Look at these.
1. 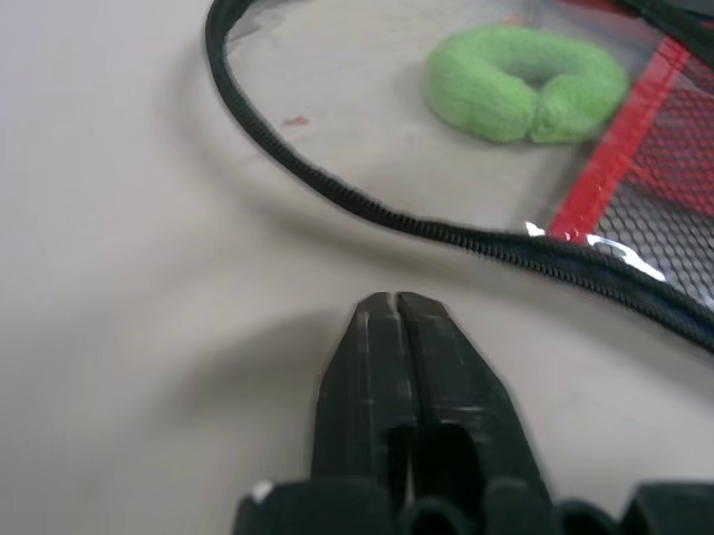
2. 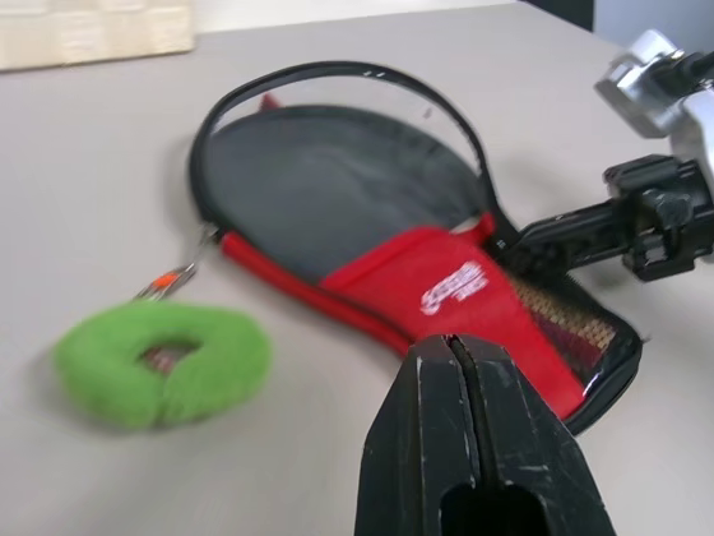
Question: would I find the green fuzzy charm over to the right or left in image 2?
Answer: left

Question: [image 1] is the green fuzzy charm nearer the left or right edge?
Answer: right

